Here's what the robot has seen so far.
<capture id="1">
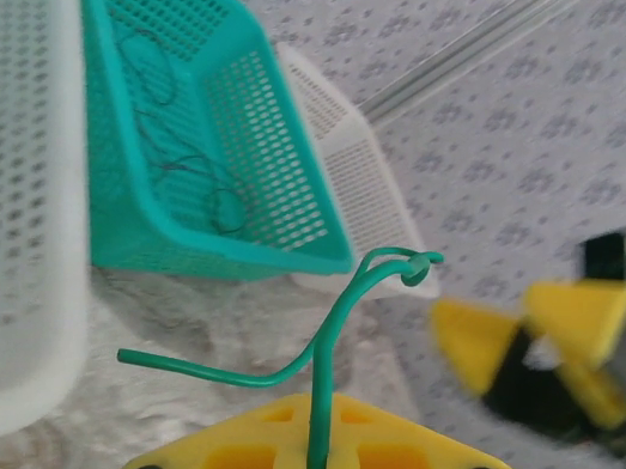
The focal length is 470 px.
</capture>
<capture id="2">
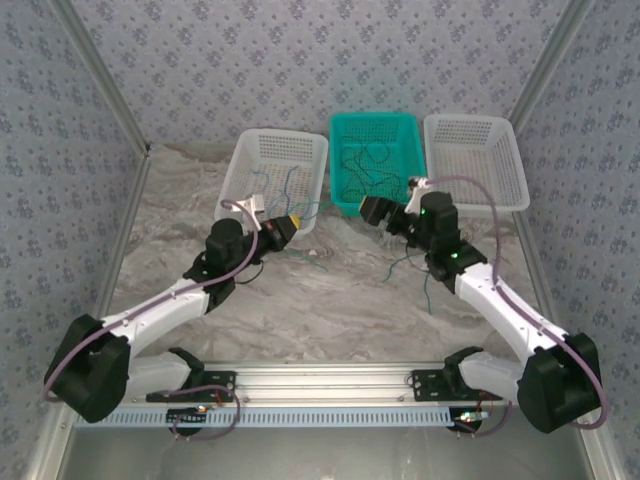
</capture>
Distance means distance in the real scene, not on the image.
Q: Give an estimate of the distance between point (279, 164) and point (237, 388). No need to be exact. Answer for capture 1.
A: ~239 mm
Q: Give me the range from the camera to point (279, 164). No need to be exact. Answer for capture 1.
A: It's about 513 mm away.
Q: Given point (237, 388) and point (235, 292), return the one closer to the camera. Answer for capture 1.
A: Point (237, 388).
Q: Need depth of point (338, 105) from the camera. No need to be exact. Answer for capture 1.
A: The camera is 758 mm from point (338, 105).
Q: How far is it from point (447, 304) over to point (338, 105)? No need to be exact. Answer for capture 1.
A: Roughly 529 mm in a straight line.
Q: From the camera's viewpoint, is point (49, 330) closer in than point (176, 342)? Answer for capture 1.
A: Yes.
